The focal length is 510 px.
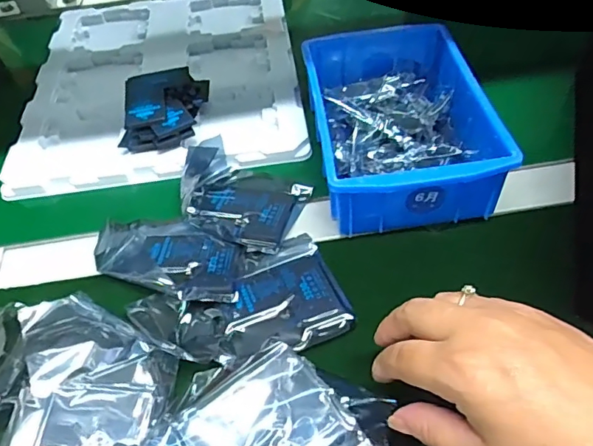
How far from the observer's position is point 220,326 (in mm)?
351

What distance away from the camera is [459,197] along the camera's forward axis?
370 mm

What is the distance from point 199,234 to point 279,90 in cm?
19.1

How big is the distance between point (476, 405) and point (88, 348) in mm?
246

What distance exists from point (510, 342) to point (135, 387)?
0.718 feet

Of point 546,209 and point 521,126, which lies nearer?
point 546,209

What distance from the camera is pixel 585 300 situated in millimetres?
325

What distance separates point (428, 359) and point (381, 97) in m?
0.269

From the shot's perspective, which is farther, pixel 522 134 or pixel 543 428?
pixel 522 134

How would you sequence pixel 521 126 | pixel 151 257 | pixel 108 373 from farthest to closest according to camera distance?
pixel 521 126, pixel 151 257, pixel 108 373

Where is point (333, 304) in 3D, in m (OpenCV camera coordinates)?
(0.026, 0.056, 0.350)

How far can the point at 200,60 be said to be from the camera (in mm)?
574

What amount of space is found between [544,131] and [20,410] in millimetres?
542

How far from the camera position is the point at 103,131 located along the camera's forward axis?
0.516 metres

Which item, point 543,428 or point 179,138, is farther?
point 179,138

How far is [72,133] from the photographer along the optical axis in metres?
0.513

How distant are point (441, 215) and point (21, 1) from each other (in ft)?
2.066

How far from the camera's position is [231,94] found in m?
0.523

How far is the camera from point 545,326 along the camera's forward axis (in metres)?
0.226

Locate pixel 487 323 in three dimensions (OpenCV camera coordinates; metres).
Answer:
(0.084, 0.044, 0.224)

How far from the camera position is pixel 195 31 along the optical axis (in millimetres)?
607

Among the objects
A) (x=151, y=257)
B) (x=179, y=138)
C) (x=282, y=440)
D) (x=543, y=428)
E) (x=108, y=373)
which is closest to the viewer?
(x=543, y=428)

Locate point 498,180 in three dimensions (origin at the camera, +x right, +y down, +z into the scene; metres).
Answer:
(0.144, -0.030, 0.362)
